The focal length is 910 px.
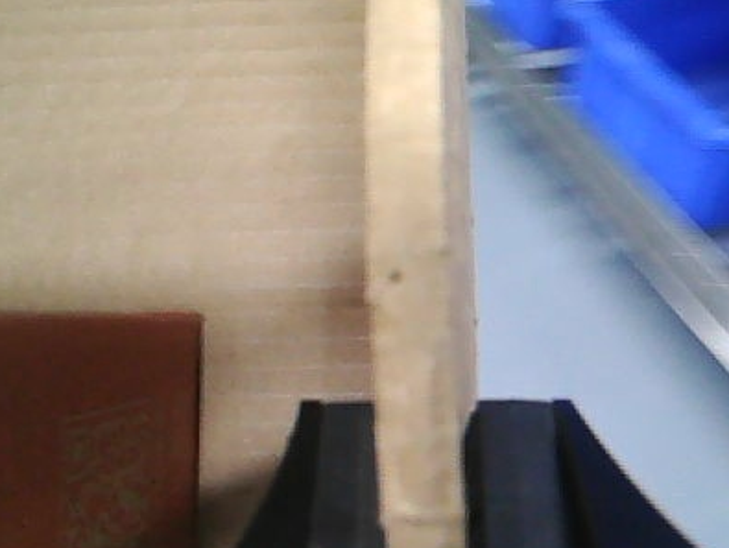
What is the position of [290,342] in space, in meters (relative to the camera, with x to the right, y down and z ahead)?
(-0.021, 0.020, 0.273)

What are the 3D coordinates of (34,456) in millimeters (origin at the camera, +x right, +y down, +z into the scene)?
(-69, 38, 202)

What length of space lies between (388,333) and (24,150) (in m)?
0.238

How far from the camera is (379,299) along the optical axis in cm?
8.0

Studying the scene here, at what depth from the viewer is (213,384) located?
10.61 inches

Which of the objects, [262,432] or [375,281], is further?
[262,432]

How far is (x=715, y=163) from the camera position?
1.073 meters

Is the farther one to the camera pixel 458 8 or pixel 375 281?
pixel 458 8

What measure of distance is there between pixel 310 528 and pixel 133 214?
0.699ft

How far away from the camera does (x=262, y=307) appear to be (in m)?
0.276

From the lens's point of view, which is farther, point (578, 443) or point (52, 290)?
point (52, 290)

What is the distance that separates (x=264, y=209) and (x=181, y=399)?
0.200 feet

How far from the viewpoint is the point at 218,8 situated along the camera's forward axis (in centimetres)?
28.3

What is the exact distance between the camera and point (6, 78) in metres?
0.293

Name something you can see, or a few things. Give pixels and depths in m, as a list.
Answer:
- flat reddish-brown panel (21, 489): 0.198 m
- big box (161, 102): 0.284 m

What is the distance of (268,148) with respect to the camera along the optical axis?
27.8cm

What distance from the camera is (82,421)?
217mm

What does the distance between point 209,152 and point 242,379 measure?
69mm
